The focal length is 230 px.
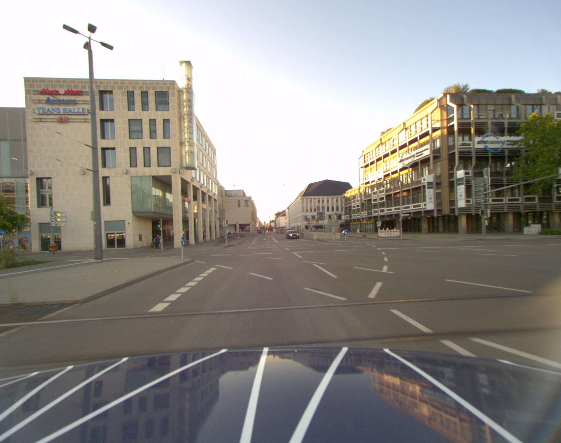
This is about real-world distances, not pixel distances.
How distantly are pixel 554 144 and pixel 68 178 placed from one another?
56950mm

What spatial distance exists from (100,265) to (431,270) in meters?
16.2

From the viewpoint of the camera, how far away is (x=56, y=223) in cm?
2342

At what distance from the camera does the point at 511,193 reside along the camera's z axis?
1487 inches

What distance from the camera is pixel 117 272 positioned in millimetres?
9132

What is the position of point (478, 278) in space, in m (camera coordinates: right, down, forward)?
(5.97, 1.74, 7.43)

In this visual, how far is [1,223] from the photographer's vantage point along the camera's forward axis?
72.2 ft

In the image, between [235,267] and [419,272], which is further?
[235,267]

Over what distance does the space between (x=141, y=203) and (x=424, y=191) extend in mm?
42777

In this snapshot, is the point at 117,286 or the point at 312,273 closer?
the point at 117,286

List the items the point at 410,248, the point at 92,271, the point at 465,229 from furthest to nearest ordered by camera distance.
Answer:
1. the point at 465,229
2. the point at 410,248
3. the point at 92,271

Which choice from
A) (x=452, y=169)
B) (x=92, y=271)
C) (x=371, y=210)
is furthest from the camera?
(x=371, y=210)

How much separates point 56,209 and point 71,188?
3047 mm

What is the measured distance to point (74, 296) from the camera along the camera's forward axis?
18.4 feet

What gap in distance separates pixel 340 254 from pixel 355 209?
6343cm

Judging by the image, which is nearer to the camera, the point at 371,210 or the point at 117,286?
the point at 117,286

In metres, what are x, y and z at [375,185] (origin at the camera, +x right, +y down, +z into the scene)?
(21.23, -8.08, 54.65)

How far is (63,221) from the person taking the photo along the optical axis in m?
24.4

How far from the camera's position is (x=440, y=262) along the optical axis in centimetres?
1034

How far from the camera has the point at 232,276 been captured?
27.2ft

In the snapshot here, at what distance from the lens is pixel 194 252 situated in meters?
21.6

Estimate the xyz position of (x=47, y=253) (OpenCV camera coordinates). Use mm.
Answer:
(-26474, 3664, 24702)

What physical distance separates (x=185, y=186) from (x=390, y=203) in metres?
41.4
